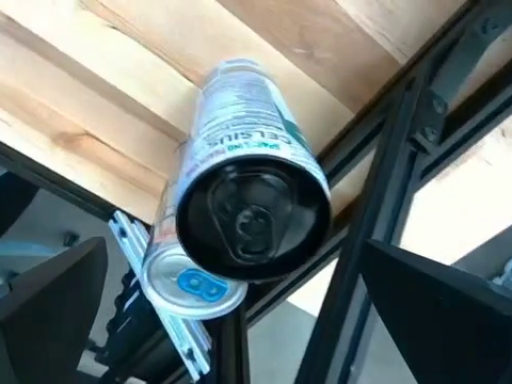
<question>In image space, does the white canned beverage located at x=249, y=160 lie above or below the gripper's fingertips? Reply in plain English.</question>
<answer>In the image, the white canned beverage located at x=249, y=160 is above the gripper's fingertips.</answer>
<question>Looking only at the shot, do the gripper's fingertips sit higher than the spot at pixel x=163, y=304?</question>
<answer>Yes.</answer>
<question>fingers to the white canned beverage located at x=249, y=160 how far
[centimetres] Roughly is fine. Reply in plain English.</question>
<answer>3 centimeters.</answer>
